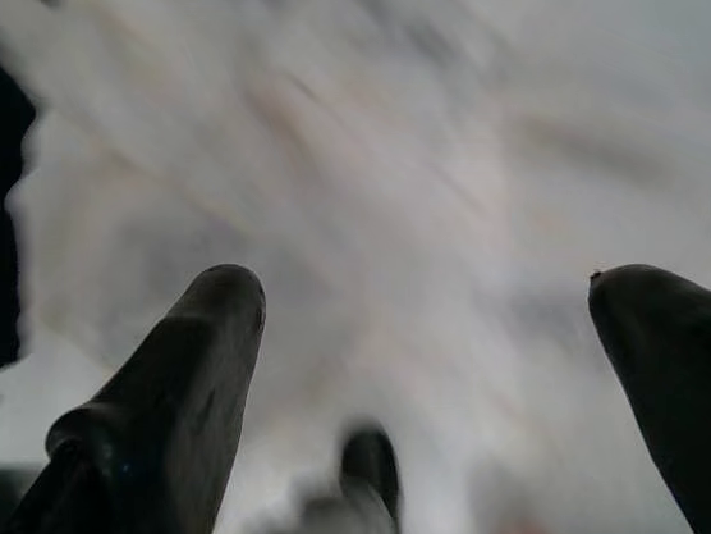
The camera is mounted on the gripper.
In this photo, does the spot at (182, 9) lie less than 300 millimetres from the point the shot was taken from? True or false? False.
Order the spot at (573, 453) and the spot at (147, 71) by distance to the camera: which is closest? The spot at (573, 453).
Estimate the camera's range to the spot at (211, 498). Approx. 75 millimetres.
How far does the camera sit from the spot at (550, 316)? Approx. 575 millimetres.
